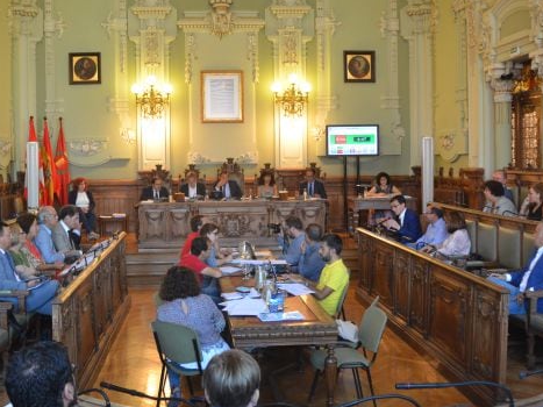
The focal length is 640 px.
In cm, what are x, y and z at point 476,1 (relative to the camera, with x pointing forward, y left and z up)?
(1097, -349, 345)

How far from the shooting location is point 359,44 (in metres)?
13.1

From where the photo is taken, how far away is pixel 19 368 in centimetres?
205

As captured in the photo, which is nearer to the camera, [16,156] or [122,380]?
[122,380]

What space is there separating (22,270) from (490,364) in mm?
3827

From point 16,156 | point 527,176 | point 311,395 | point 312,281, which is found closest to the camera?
point 311,395

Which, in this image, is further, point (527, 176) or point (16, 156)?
point (16, 156)

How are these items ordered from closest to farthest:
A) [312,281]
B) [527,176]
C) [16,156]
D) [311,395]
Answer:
1. [311,395]
2. [312,281]
3. [527,176]
4. [16,156]

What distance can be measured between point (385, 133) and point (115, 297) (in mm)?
7833

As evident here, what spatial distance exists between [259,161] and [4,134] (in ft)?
16.2

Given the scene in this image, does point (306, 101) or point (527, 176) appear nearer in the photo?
point (527, 176)

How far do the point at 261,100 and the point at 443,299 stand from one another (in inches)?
322

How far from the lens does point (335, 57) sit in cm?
1304

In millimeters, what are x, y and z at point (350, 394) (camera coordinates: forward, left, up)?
(4881, -590, -1434)

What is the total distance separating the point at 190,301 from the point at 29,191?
23.0 ft

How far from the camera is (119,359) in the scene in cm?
571

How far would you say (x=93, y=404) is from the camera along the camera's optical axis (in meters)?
2.61

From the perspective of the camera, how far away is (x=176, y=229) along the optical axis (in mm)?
9906

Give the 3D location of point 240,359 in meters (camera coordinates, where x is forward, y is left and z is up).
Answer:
(2.36, 0.12, -0.57)

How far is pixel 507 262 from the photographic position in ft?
21.1

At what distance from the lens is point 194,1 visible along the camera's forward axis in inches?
498

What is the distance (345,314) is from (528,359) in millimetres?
2449

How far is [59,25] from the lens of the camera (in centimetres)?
1240
